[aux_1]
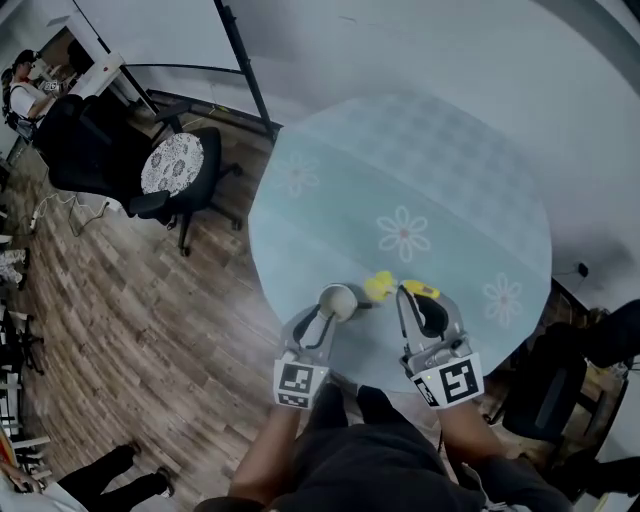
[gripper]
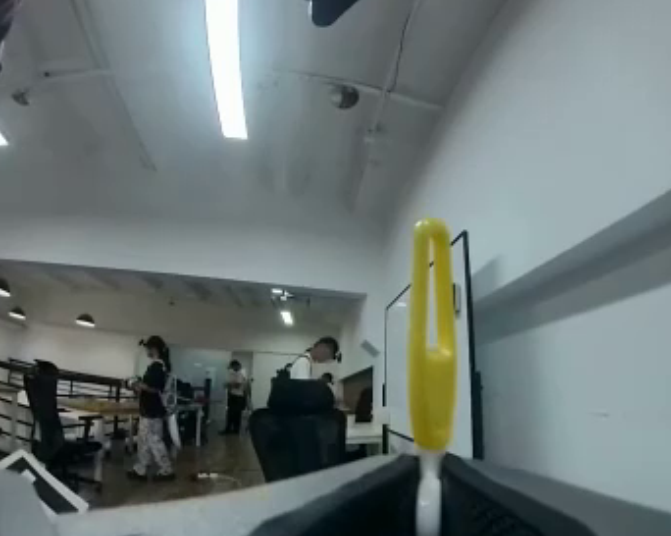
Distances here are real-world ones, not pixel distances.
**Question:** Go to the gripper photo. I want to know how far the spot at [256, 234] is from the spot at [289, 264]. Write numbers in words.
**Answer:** Fifty-two centimetres.

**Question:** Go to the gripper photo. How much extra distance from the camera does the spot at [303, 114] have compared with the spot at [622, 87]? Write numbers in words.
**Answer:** Two hundred sixteen centimetres.

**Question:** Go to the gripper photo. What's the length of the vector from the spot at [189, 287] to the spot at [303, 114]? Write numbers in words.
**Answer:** Four hundred forty-nine centimetres.

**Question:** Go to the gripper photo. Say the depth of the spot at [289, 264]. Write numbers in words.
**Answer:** Three hundred forty-five centimetres.

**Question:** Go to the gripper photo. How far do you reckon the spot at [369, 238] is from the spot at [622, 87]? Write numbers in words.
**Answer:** Three hundred eleven centimetres.

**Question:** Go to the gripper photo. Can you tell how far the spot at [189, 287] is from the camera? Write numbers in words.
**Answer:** Five hundred ninety-eight centimetres.

